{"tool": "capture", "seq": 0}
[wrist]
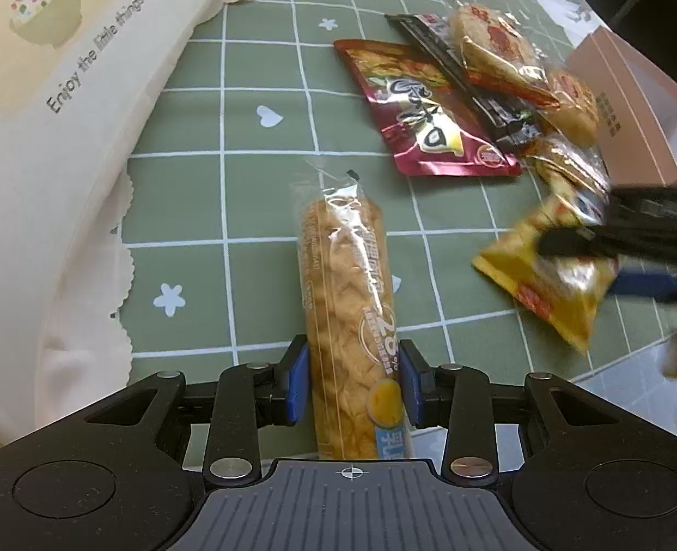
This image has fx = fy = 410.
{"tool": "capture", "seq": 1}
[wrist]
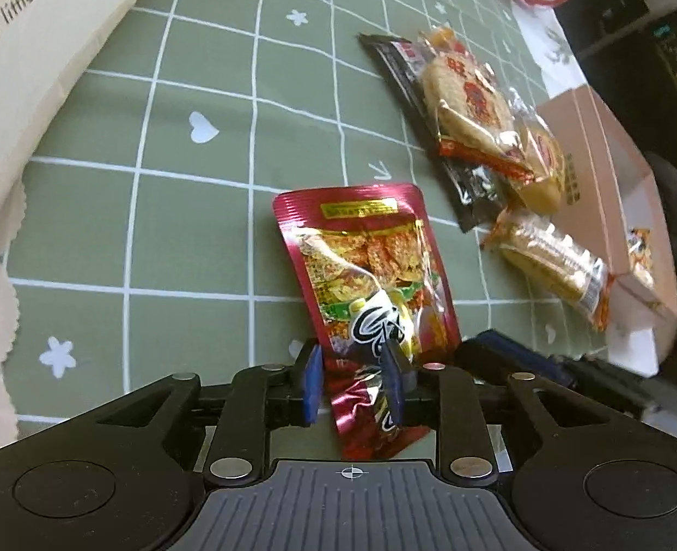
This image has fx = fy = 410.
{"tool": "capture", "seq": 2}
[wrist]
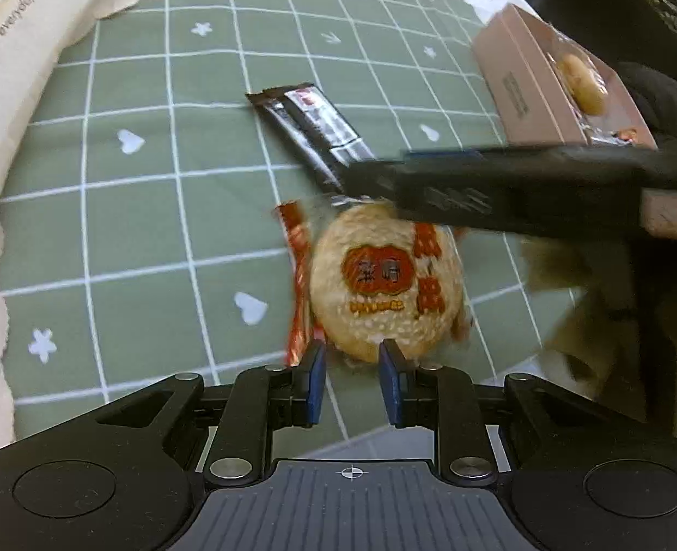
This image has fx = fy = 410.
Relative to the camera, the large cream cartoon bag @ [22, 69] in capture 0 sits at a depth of 9.8 cm.
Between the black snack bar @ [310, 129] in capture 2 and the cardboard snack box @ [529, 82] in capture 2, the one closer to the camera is the black snack bar.
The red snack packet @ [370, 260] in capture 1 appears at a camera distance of 17.2 cm.
